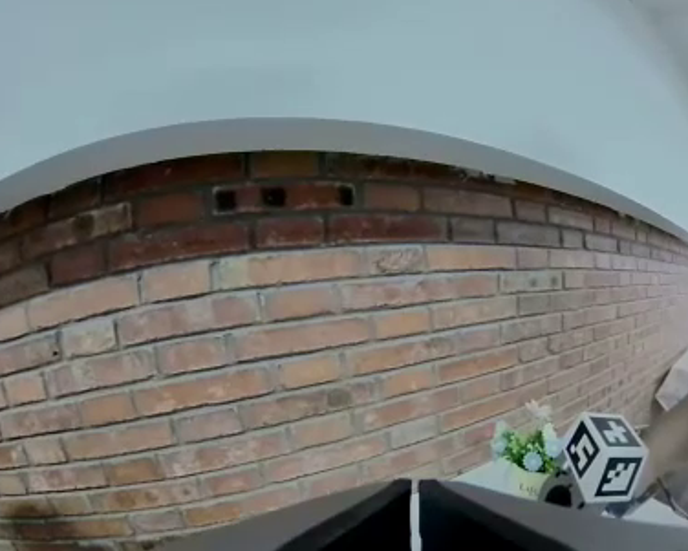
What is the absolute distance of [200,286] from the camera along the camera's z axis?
17.25 inches

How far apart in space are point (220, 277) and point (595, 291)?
99.6 centimetres

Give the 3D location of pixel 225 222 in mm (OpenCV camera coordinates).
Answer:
(-189, -89, 454)

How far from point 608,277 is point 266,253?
39.84 inches

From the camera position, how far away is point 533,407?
462mm

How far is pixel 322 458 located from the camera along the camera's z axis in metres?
0.448

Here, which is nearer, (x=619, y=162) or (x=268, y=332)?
(x=268, y=332)

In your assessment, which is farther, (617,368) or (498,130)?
(617,368)

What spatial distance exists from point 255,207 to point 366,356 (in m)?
0.316

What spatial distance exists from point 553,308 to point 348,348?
0.562m

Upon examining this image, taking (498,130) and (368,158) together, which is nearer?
(498,130)

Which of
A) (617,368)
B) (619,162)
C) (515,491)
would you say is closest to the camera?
(515,491)

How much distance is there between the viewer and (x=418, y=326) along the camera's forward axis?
1.676ft

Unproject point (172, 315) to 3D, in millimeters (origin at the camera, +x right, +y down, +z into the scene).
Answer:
(-276, 52, 425)

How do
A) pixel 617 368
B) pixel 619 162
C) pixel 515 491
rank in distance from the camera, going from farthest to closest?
pixel 617 368
pixel 619 162
pixel 515 491

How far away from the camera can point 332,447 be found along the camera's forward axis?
0.454 meters

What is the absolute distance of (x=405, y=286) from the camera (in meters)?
0.511

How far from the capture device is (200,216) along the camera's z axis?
446mm

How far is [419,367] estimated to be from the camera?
506mm

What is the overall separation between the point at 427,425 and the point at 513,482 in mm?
233

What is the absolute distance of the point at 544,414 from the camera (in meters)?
0.424

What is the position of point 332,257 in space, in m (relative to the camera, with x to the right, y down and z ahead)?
(-0.020, -0.032, 0.487)

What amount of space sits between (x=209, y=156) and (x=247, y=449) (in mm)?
496
